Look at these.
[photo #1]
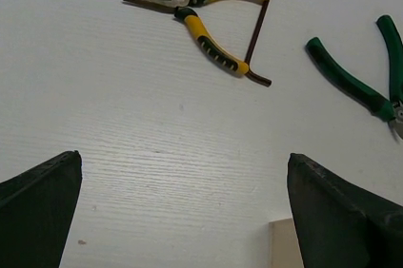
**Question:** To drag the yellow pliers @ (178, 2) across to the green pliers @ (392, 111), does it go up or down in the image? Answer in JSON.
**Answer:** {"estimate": "down"}

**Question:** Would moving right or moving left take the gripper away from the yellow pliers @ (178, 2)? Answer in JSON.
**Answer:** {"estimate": "right"}

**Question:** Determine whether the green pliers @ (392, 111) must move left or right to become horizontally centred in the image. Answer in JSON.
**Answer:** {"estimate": "left"}

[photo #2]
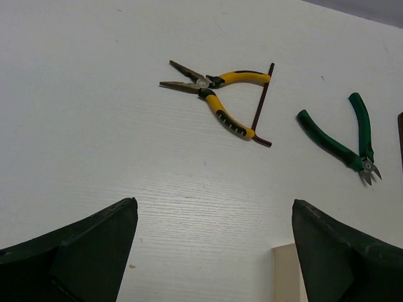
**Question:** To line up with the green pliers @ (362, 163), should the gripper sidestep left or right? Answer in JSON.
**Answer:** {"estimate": "right"}

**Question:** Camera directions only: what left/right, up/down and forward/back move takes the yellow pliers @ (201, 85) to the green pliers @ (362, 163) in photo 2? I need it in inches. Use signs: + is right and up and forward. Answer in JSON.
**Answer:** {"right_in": 9.4, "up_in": -4.4, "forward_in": 0.6}

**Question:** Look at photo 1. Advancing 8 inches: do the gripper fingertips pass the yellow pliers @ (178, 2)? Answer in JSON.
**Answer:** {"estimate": false}

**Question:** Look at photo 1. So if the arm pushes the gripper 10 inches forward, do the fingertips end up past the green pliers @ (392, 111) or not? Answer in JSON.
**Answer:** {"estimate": true}

